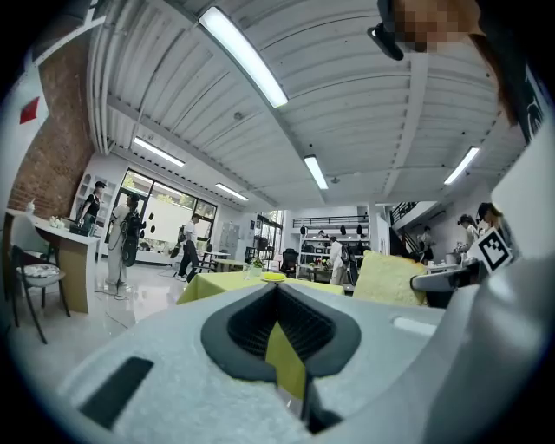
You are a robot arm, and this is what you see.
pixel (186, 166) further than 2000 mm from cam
yes
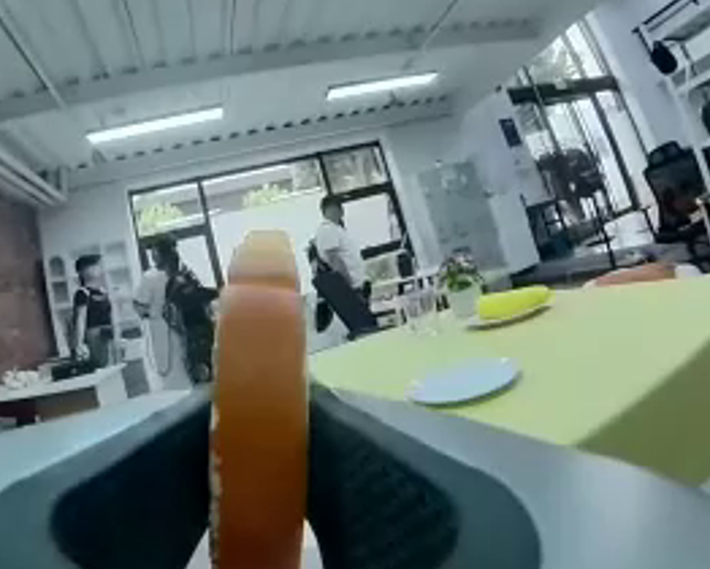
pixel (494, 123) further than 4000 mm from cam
yes
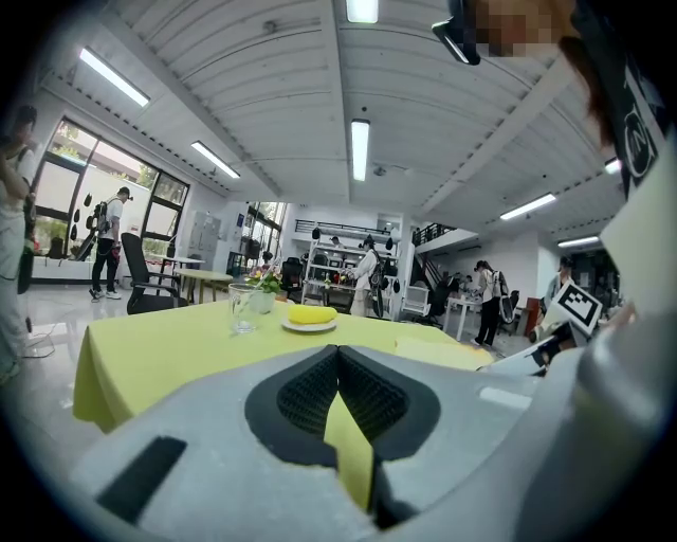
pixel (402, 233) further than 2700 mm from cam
yes
